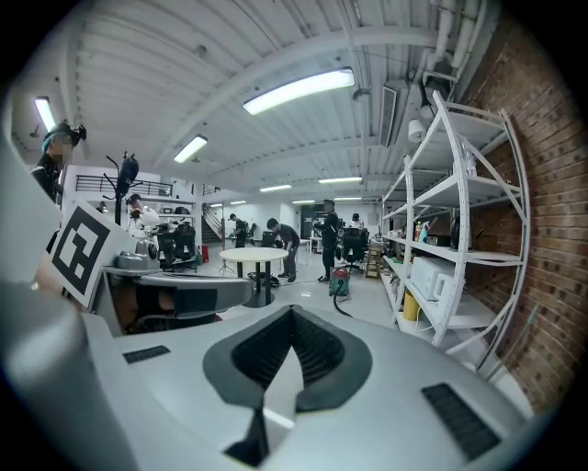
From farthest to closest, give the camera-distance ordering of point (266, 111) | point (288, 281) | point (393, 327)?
point (288, 281) → point (266, 111) → point (393, 327)

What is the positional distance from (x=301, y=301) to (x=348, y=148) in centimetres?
284.9

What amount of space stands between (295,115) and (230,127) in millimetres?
1181

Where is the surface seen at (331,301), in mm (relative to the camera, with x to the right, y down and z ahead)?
(584, 960, 1998)

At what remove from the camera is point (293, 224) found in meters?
5.267

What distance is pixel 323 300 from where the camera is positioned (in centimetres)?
202.3

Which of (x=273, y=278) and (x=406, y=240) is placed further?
(x=273, y=278)

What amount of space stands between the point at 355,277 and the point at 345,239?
927mm

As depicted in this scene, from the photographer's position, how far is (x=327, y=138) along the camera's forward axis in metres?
2.337

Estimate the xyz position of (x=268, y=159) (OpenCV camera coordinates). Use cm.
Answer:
(-59.0, -190.6, 305.7)

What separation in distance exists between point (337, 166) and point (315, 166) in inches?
24.64

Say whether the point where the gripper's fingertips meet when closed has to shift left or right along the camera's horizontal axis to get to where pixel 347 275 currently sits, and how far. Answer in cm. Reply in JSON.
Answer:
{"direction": "right", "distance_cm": 89.8}

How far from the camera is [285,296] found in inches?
83.67

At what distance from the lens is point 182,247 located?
270.4 cm

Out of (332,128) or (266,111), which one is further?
(332,128)

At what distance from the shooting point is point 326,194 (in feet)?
16.463

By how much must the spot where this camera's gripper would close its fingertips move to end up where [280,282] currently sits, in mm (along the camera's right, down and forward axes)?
(-242, 820, 2575)

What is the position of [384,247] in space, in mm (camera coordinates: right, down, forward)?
(2190, 217, 2991)

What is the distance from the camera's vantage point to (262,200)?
17.552ft

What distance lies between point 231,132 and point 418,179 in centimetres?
320.3

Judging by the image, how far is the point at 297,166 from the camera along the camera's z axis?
3.750 metres

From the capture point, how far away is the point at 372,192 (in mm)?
4894

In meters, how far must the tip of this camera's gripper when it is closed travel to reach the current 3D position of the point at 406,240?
1.795

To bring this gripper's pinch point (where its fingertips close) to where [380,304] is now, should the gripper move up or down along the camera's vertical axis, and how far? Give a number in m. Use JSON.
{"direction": "down", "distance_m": 0.940}

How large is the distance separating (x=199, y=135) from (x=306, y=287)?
10.389ft

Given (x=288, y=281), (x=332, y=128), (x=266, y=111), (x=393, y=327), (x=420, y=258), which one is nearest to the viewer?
(x=420, y=258)

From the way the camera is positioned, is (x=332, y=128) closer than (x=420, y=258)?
No
